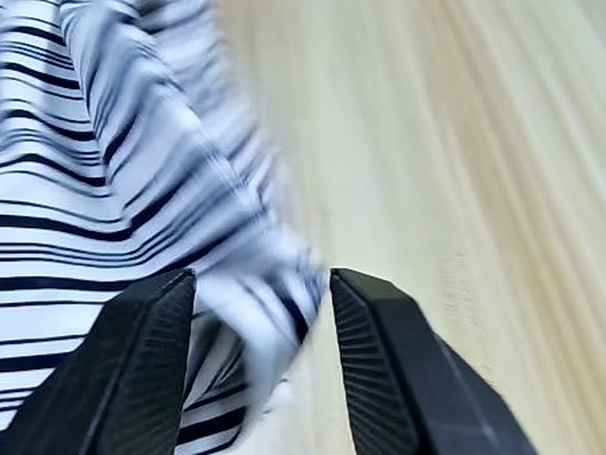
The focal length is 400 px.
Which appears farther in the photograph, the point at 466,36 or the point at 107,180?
the point at 466,36

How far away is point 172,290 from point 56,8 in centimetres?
17.2

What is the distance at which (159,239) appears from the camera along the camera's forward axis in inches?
5.60

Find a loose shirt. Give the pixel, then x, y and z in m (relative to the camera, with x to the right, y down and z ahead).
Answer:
(4,178), at (-0.104, -0.017, 0.135)

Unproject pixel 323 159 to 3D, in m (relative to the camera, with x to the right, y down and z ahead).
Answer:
(0.010, -0.035, 0.215)

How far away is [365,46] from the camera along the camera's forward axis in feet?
0.949

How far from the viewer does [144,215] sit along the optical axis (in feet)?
0.478

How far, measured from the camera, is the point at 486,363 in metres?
0.190

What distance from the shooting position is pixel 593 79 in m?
0.428

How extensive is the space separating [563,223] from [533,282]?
6.8 cm

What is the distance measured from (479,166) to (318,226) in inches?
5.48

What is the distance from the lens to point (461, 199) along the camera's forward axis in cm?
24.6

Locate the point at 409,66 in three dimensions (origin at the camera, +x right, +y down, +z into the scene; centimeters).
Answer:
(7.4, -11.3, 30.1)

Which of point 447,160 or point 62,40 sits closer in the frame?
point 62,40

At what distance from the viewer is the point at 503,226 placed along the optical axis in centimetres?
25.0

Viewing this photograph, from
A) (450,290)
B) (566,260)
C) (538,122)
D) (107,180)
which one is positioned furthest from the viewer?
(538,122)

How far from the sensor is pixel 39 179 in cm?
14.0

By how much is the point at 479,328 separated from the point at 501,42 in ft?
0.968
